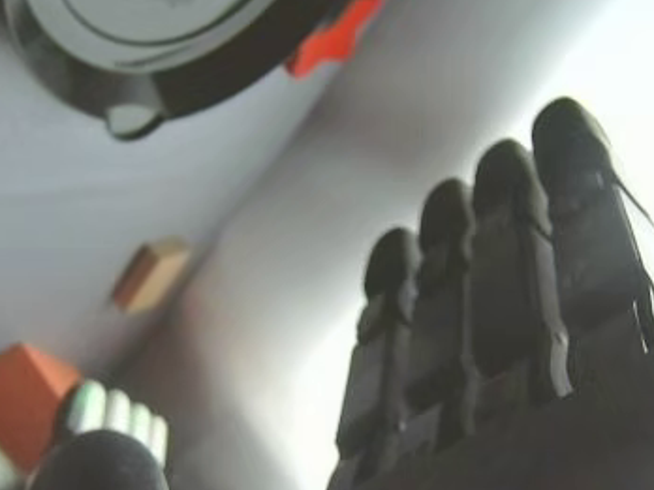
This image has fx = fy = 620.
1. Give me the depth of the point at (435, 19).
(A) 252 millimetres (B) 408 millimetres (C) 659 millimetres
B
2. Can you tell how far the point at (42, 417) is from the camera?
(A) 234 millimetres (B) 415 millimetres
B
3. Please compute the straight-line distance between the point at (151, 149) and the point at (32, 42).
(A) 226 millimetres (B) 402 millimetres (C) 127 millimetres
C
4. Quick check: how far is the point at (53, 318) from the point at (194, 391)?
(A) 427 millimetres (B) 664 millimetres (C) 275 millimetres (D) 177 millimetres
D
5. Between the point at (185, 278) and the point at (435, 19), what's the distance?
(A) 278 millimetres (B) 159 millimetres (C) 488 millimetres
A
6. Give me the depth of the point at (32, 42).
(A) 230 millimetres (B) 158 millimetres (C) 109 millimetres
A
